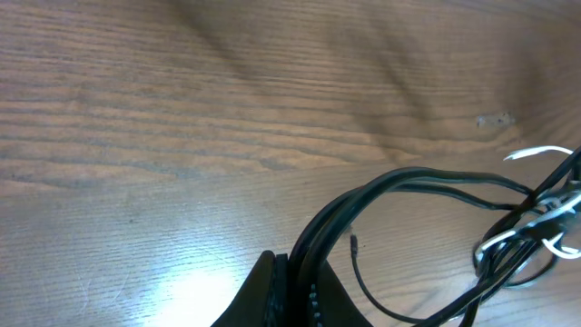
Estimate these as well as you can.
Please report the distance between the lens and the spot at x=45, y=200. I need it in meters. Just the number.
0.231

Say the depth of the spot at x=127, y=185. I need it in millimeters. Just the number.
252

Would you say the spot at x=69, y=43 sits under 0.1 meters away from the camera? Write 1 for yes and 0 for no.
0

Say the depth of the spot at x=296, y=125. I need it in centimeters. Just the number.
30.6

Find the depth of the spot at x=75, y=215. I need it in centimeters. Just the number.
23.9

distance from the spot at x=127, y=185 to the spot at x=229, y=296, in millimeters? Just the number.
143

